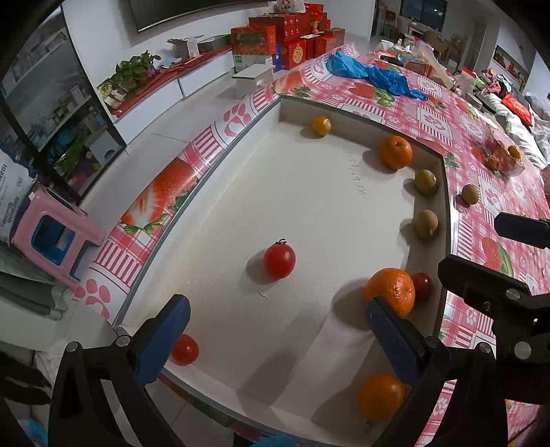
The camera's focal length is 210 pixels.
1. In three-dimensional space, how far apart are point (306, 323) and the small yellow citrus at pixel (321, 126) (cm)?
20.5
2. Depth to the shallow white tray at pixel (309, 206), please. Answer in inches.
7.3
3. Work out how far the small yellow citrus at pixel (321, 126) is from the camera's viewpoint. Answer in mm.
216
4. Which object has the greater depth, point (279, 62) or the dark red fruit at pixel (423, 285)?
point (279, 62)
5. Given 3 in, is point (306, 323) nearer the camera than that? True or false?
False
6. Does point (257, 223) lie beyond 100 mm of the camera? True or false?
True
